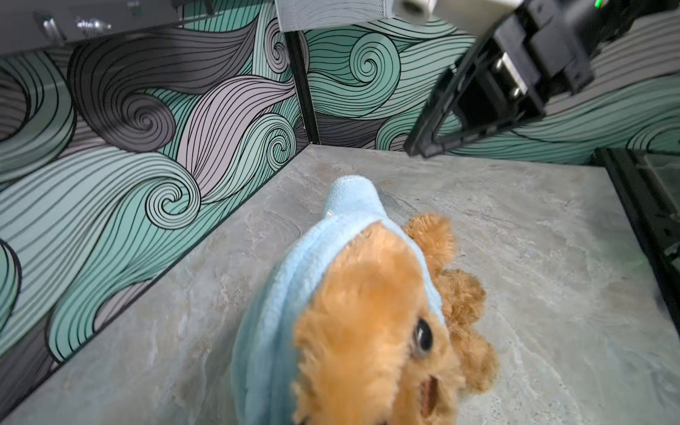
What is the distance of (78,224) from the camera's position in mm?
383

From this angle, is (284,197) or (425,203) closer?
(425,203)

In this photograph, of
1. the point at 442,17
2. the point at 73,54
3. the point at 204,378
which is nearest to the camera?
the point at 442,17

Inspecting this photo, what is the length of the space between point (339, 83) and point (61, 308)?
2.467ft

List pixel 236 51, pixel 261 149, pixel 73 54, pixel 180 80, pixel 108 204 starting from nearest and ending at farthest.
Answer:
pixel 73 54 < pixel 108 204 < pixel 180 80 < pixel 236 51 < pixel 261 149

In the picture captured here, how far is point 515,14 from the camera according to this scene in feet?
0.508

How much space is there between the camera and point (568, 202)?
1.379ft

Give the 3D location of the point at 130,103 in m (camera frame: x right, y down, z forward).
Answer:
(-0.355, -0.188, 0.413)

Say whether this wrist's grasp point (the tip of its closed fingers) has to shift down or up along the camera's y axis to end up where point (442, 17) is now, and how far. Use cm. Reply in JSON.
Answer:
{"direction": "up", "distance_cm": 20.7}

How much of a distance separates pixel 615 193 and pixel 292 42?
79.4cm

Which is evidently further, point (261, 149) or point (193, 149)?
point (261, 149)

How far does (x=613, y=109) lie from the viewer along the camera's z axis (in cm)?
47.7

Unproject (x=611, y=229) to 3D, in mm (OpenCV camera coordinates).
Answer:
(426, 15, 367)

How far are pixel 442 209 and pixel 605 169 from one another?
1.080ft

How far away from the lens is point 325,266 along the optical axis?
0.081 m

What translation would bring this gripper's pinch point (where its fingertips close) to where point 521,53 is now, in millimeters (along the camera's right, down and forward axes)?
(123, -152, 62)

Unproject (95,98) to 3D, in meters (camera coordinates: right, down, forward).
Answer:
(-0.378, -0.178, 0.377)

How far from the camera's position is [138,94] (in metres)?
0.421

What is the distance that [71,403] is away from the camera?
31.8 centimetres

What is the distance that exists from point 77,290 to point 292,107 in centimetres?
64.0

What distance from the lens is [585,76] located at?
0.153 meters

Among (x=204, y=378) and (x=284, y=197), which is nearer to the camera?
(x=204, y=378)

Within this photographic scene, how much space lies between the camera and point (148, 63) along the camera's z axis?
425 mm

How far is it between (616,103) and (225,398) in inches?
32.49

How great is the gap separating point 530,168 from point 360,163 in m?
0.375

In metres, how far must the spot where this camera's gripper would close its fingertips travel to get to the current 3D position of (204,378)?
0.310

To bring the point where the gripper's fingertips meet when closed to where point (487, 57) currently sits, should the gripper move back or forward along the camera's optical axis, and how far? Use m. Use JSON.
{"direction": "forward", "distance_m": 0.069}
